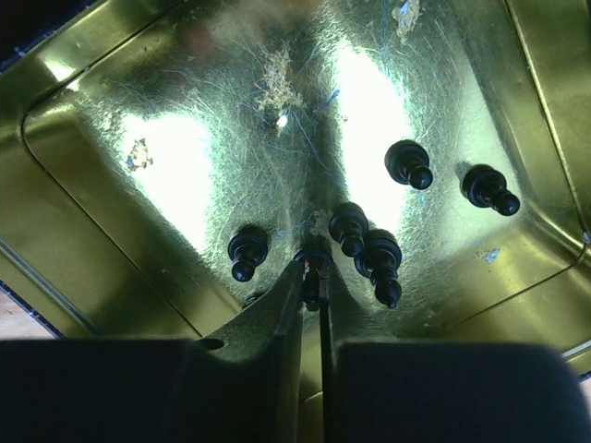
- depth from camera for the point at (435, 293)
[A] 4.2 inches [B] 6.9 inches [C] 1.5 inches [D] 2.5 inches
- B
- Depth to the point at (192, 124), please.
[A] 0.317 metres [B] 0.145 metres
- B
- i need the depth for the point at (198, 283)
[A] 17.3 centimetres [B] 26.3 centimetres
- A
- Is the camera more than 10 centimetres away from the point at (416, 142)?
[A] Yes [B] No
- A
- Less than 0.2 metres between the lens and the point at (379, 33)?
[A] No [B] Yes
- B
